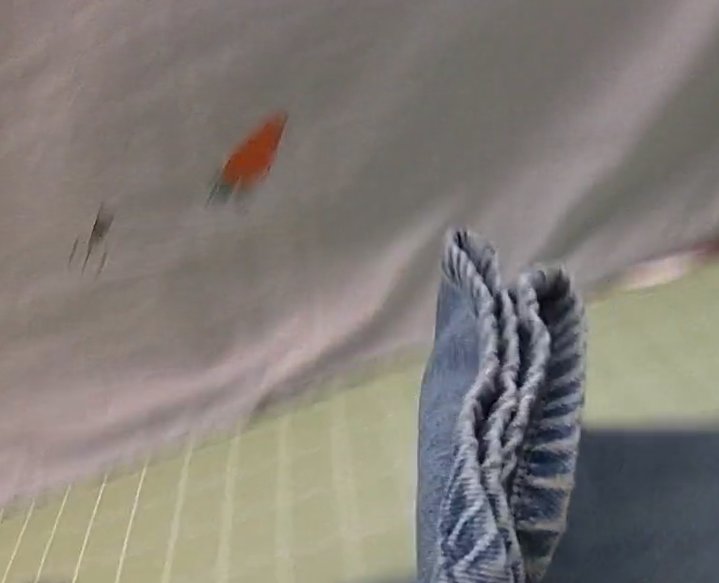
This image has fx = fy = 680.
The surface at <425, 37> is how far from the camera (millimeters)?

About 437mm.

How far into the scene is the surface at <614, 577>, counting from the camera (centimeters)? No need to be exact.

About 22cm.

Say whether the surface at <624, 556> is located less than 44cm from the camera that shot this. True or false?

True.

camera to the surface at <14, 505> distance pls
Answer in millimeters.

About 417mm.

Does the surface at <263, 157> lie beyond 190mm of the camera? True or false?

True.

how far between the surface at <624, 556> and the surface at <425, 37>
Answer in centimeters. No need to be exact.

About 35cm.

